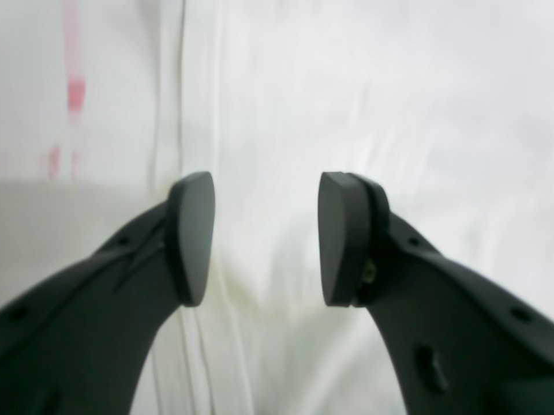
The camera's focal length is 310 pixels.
Let me know the depth of the point at (132, 136).
(A) 28 inches
(B) 12 inches
(C) 8 inches
(D) 18 inches
C
Please compute the straight-line distance between the point at (460, 307) and the point at (35, 222).
(A) 9 inches
(B) 18 inches
(C) 38 inches
A
Looking at this photo, what's the depth of the point at (369, 113)?
(A) 12 inches
(B) 8 inches
(C) 6 inches
B
Range to the point at (205, 59)?
(A) 2 inches
(B) 4 inches
(C) 8 inches
C
I'm trying to figure out if the point at (383, 229) or the point at (73, 91) is closer to the camera. Which?
(A) the point at (73, 91)
(B) the point at (383, 229)
B
If I'm looking through this camera, how far away is the point at (35, 222)?
(A) 4 inches
(B) 13 inches
(C) 7 inches
C
quick q: the point at (460, 307) under 1 inch from the cam?
(A) No
(B) Yes
A
